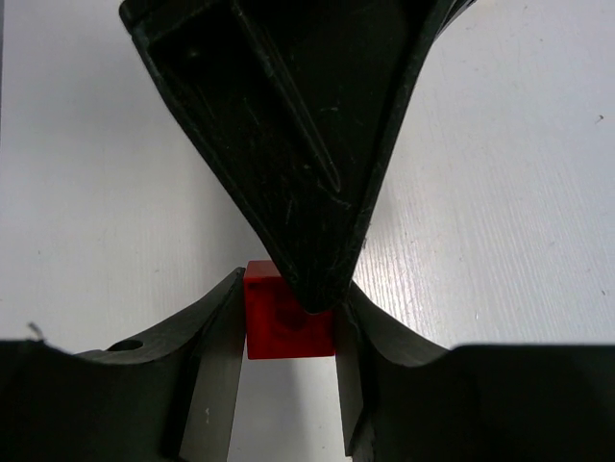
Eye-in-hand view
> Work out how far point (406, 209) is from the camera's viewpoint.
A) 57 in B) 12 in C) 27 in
B) 12 in
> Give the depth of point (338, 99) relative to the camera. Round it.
4 in
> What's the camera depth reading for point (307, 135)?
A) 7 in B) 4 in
B) 4 in
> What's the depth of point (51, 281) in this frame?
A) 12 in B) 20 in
A) 12 in
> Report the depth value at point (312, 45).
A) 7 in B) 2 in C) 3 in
C) 3 in
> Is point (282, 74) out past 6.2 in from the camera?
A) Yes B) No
B) No
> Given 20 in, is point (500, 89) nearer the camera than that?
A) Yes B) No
A) Yes
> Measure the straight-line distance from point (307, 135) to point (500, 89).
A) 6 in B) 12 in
B) 12 in
